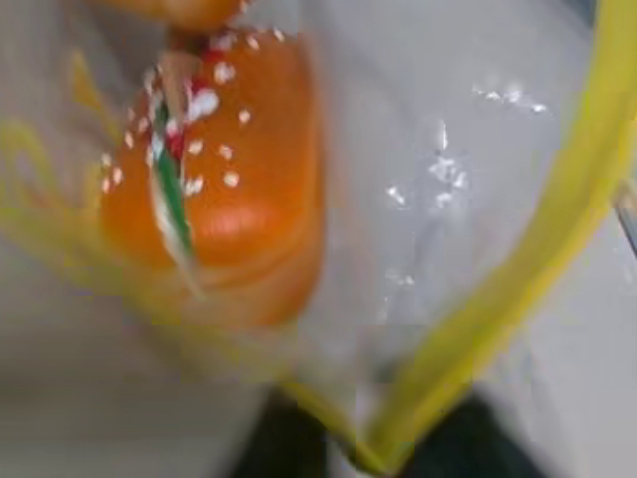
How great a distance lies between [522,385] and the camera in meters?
0.24

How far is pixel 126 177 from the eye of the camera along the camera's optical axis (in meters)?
0.12

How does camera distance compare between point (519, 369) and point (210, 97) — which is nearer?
point (210, 97)

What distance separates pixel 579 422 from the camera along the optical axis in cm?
26.0

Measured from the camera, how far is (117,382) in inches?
5.22

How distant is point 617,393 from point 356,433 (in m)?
0.26

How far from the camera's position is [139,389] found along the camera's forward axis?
135mm

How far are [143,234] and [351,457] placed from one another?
63 mm

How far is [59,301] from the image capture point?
133mm

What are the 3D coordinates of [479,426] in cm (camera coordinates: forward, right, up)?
(7.2, 1.6, -1.9)

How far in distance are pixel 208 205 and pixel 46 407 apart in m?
0.04

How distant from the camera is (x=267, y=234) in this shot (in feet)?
0.41

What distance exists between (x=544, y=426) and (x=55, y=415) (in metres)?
0.17

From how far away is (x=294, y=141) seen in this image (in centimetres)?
13.5

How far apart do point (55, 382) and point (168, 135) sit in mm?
48

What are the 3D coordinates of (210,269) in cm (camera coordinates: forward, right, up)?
(12.5, -1.9, -0.6)

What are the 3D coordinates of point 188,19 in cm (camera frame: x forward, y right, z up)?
(13.8, -2.4, 4.1)

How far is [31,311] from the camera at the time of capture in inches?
5.05

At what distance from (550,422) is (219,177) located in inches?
6.68
